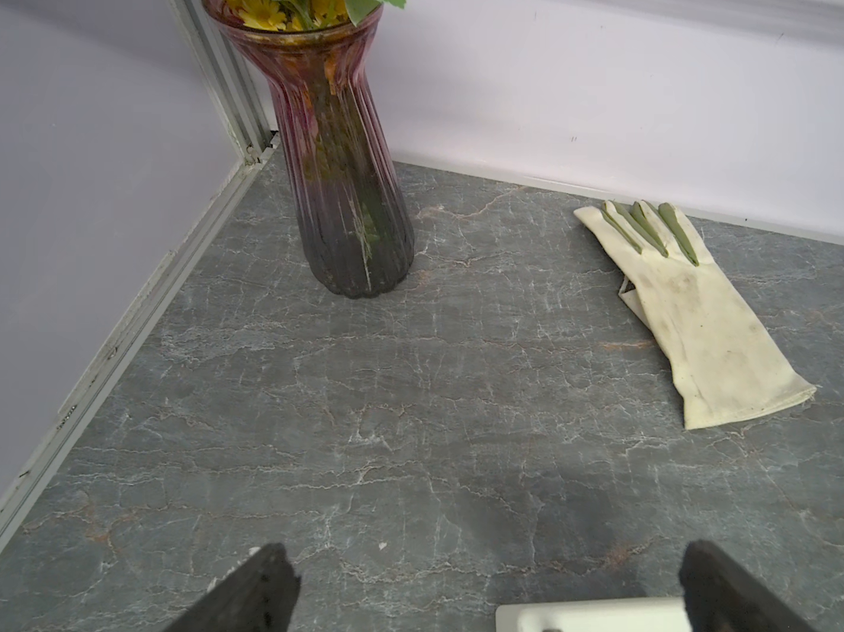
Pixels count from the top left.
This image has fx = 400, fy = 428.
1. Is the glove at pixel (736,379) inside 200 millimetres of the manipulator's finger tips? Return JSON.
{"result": false}
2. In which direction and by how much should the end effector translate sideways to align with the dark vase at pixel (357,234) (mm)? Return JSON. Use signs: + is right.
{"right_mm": -102}
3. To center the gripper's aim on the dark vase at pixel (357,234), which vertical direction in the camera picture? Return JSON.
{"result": "up"}
